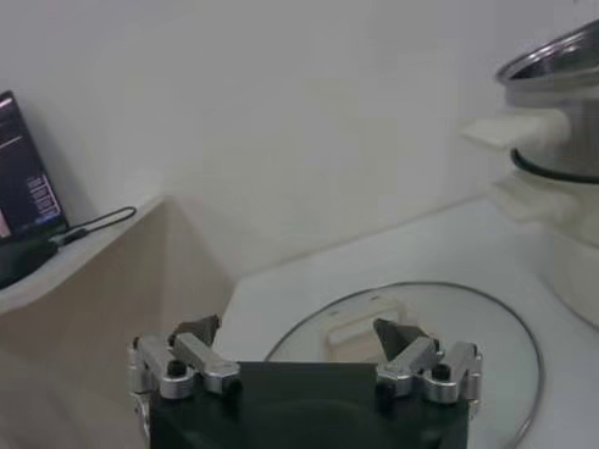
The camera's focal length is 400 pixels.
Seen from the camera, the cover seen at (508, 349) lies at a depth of 35.8 cm.
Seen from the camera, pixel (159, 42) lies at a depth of 62.6 cm.
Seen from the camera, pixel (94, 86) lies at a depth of 65.8 cm.
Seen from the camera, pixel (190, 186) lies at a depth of 69.6 cm.
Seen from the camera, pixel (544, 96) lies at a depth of 28.1 cm.
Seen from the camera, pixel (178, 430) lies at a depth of 13.1 cm.
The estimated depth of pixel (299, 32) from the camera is 60.1 cm.
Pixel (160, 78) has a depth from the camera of 64.4 cm.
